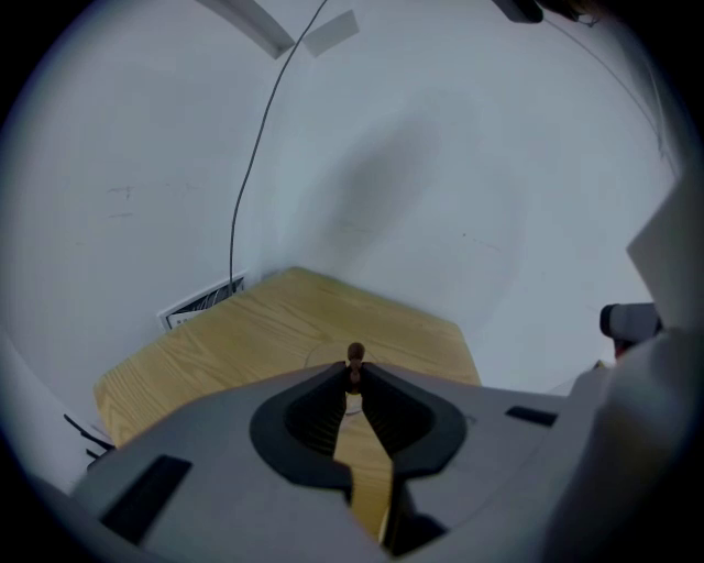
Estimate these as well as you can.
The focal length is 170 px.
Judging by eye, the point at x=312, y=136 is 409 mm from the camera.
The segment joining the point at x=259, y=329 and the point at x=312, y=136 has a length of 554 mm.
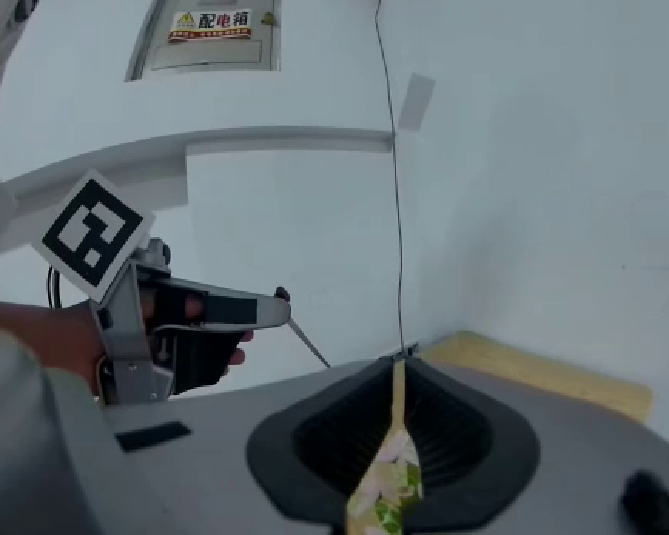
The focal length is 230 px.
Judging by eye, the point at x=224, y=117 is 563 mm from the camera.
The segment joining the point at x=461, y=104 and the point at x=577, y=145 has a length of 385 mm.
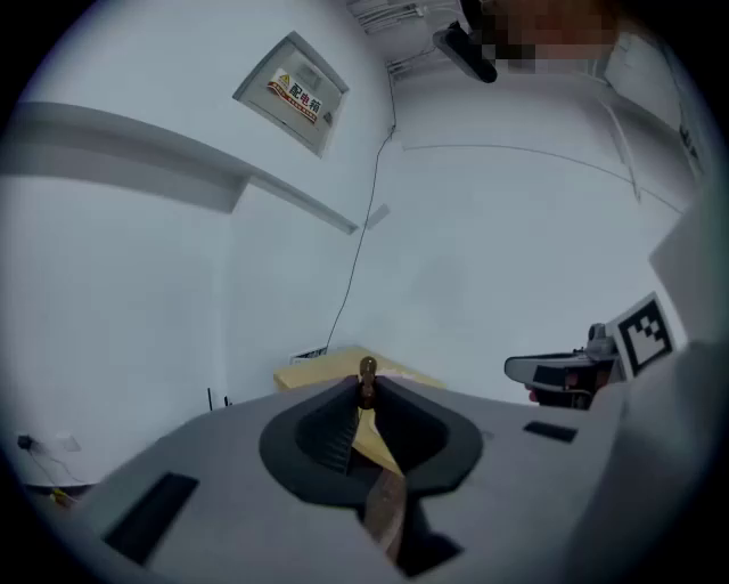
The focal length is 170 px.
Judging by eye, the point at x=286, y=273 is 733 mm from the camera.
The segment joining the point at x=286, y=273 and the point at x=226, y=257 has a length of 270 mm.
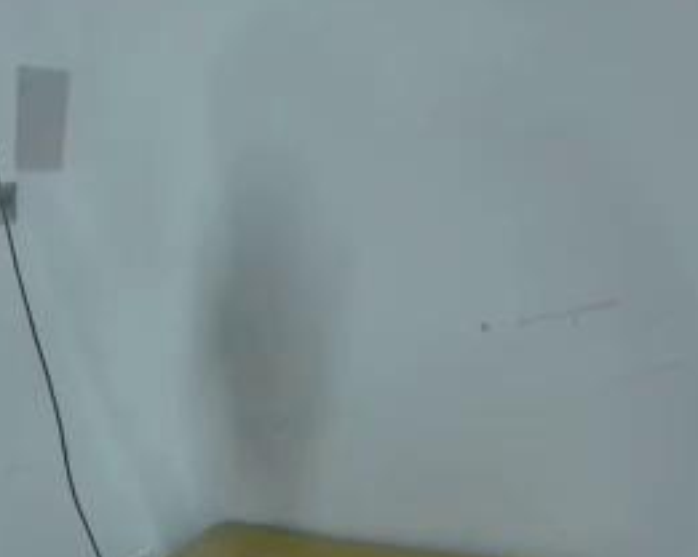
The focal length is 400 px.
Judging by eye, the point at x=493, y=459 is 441 mm from the camera.
The segment joining the point at x=343, y=121 and the point at x=493, y=459 has a length of 393 mm.
